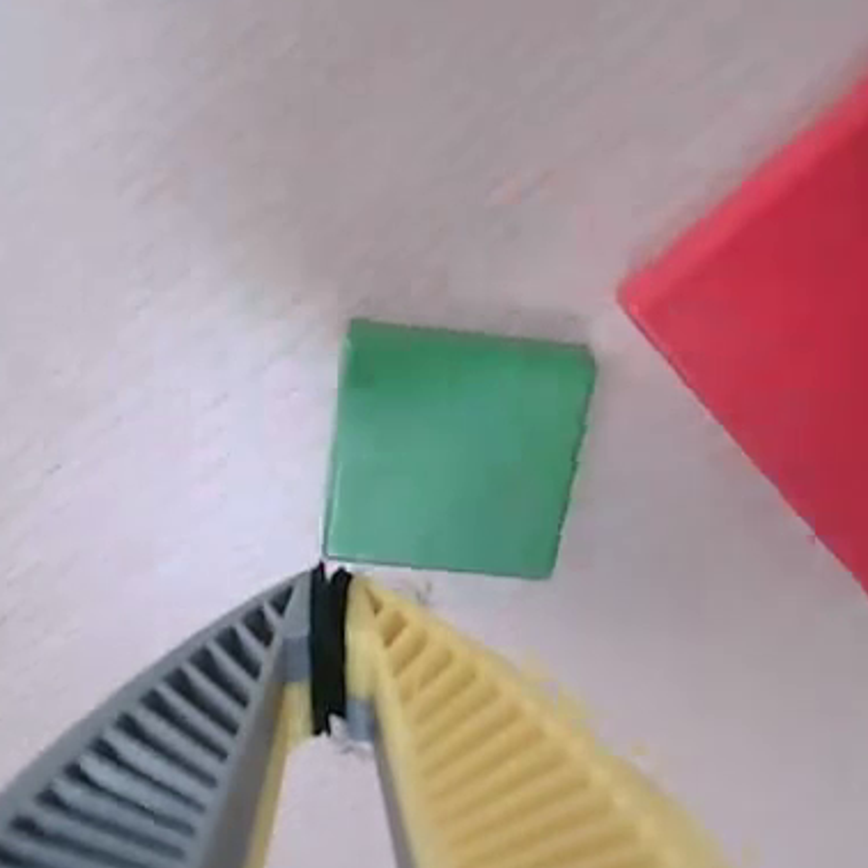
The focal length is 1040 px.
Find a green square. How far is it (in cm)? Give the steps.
Position in the image: (455, 451)
Edge pixels: (333, 438), (578, 466)
Span in the image = sqrt((578 - 333)^2 + (466 - 438)^2) = 247 px
Actual span ≈ 3.5 cm
Distance from the camera = focal length * actual span / span in the image = 1040 * 3.5 / 247 = 14.7 cm
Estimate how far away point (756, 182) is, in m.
0.14
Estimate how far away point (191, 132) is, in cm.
13.1
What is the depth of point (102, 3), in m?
0.12
